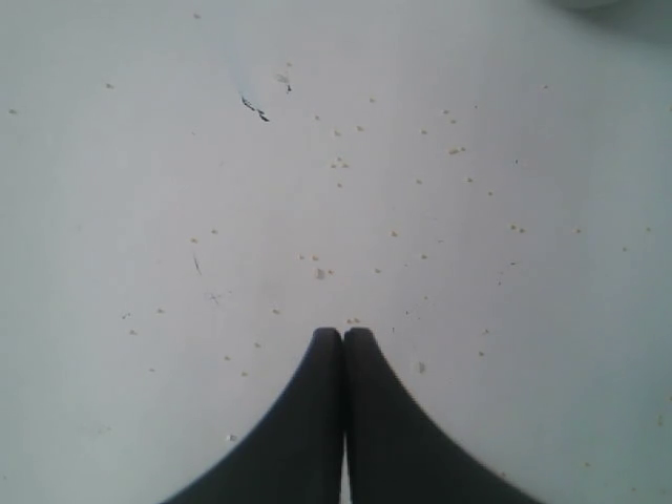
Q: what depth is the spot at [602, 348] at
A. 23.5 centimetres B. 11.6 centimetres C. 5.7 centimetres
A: A.
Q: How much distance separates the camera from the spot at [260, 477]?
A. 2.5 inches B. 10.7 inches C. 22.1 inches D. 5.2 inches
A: A.
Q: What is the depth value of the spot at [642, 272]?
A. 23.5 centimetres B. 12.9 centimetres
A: A.
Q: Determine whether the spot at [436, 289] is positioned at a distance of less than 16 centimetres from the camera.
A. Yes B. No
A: B.
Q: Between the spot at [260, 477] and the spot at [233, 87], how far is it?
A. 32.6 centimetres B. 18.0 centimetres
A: B.
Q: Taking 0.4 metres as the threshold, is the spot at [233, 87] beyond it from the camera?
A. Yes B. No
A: B.
